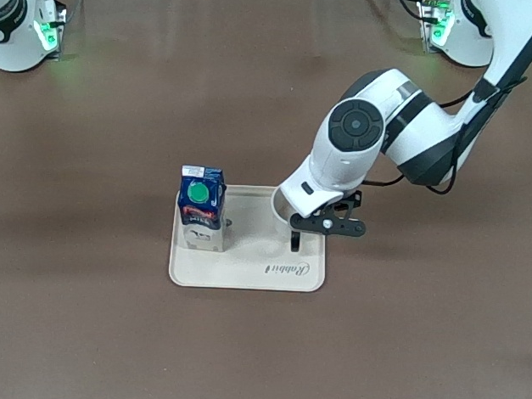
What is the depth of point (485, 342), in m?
1.05
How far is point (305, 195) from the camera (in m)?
0.83
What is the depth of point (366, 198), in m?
1.16
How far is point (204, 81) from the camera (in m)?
1.25
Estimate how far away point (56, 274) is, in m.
1.12
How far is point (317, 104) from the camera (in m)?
1.24
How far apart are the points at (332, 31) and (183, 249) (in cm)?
63.1
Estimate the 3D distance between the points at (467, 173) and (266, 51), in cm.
52.3
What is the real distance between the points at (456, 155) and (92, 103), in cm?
83.0
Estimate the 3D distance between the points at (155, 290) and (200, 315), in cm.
10.3
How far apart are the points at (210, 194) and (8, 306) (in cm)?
48.0
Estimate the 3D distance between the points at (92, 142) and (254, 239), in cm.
41.9
